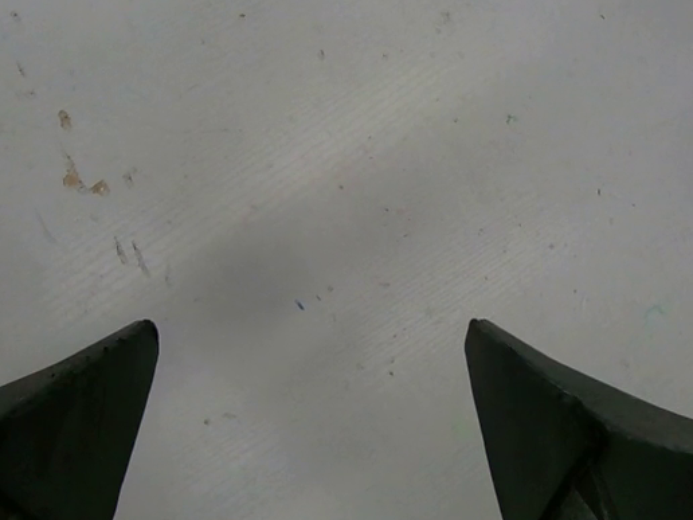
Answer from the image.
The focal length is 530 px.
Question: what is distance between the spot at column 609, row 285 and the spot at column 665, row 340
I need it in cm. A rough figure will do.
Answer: Approx. 5cm.

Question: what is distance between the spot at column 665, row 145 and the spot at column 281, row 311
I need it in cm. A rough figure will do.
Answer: Approx. 25cm.

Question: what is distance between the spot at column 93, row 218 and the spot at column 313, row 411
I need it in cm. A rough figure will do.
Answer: Approx. 15cm.

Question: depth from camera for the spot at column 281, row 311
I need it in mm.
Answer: Approx. 279mm.

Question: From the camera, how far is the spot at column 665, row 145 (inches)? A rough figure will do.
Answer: Approx. 12in.

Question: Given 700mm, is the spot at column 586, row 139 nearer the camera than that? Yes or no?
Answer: Yes.

